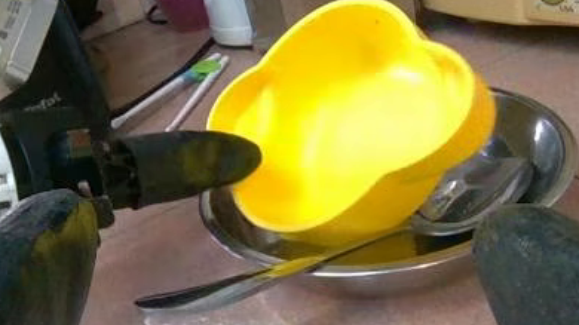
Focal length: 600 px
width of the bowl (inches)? 4.0 in
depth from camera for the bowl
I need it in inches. 10.7 in
